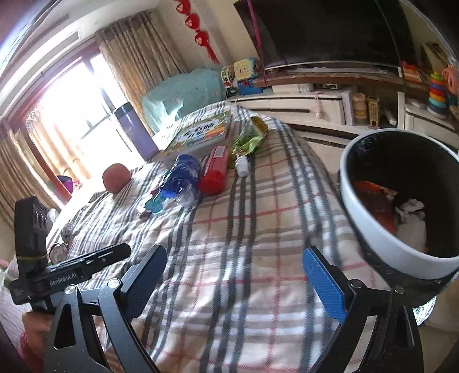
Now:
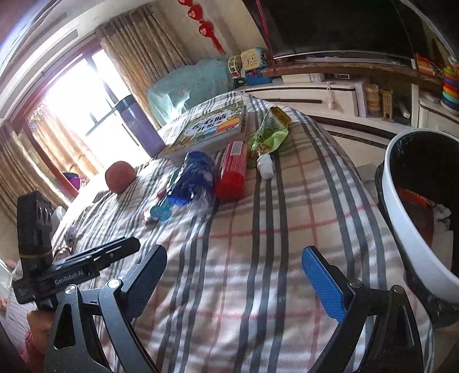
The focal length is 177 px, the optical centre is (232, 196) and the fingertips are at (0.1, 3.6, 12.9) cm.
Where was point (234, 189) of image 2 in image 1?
[214, 184]
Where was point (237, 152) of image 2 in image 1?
[219, 154]
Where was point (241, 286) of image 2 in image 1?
[216, 259]
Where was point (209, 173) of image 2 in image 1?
[195, 171]
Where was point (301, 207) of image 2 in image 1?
[268, 197]
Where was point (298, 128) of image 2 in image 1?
[274, 135]
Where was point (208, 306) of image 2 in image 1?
[190, 277]
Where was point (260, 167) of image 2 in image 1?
[237, 167]
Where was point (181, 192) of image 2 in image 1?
[171, 185]
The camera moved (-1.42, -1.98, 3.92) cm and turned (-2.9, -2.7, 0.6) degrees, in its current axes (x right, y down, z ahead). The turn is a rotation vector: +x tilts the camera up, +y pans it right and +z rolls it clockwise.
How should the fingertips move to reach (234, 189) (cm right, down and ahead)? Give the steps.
Match in image 1: (214, 184)
Lens distortion: small
With the camera's turn undone = (214, 184) rotated by (2.9, 2.7, -0.6) degrees = (222, 175)
Disparity in y = 175 - 189 = -14 px
Pixels from centre = 175 - 196 = -21 px
Depth = (focal length * move down - pixels from centre * move ahead) / disparity = (177 * (-1.98) - (-21) * 3.92) / (-14) = (-350.46 - (-82.32)) / (-14) = -268.14 / (-14) = 19.2 cm
Right of the camera = (x - centre x) * depth / focal length = (234 - 232) * 19.2 / 177 = 0.2 cm
Down from the camera = (y - centre y) * depth / focal length = (189 - 196) * 19.2 / 177 = -0.8 cm
From the fingertips = (right, down, depth) - fingertips = (0.2, -0.8, 19.2) - (0.1, 3.6, 12.9) = (0.1, -4.4, 6.3) cm
If I closed now, would that point be between the fingertips? no
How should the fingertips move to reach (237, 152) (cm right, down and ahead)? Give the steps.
Match in image 1: (219, 154)
Lens distortion: small
With the camera's turn undone = (219, 154) rotated by (2.9, 2.7, -0.6) degrees = (227, 145)
Disparity in x = 227 - 237 = -10 px
Pixels from centre = 227 - 232 = -5 px
Depth = (focal length * move right - pixels from centre * move ahead) / disparity = (177 * (-1.42) - (-5) * 3.92) / (-10) = (-251.34 - (-19.6)) / (-10) = -231.74 / (-10) = 23.2 cm
Right of the camera ~ 0.6 cm
Down from the camera ~ -6.0 cm
From the fingertips = (right, down, depth) - fingertips = (0.6, -6.0, 23.2) - (0.1, 3.6, 12.9) = (0.5, -9.6, 10.3) cm
If I closed now, would that point be between the fingertips? no
